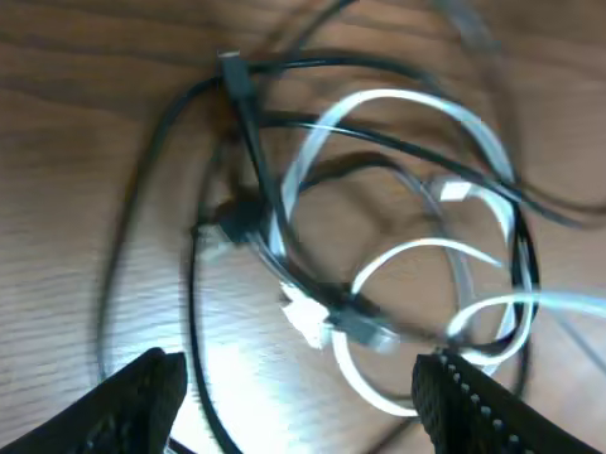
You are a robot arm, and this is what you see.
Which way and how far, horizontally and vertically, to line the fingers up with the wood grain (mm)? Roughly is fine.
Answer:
Left: 89 millimetres; up: 56 millimetres.
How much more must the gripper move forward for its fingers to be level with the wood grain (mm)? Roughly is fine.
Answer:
76 millimetres.
